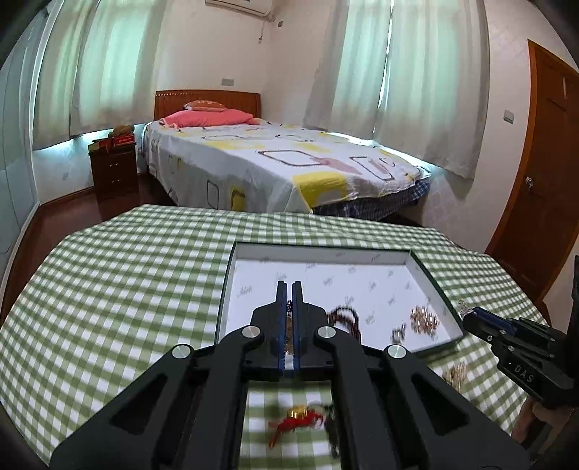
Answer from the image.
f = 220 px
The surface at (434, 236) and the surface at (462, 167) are 1.13 metres apart.
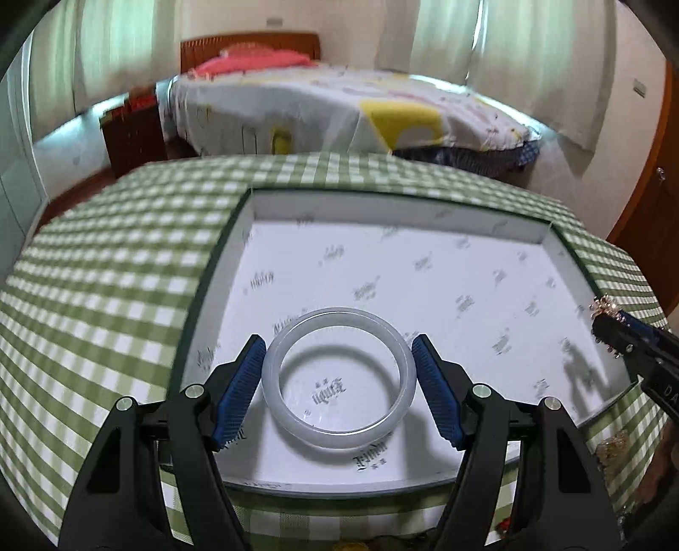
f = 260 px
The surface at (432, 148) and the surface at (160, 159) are 1.91 metres apart.
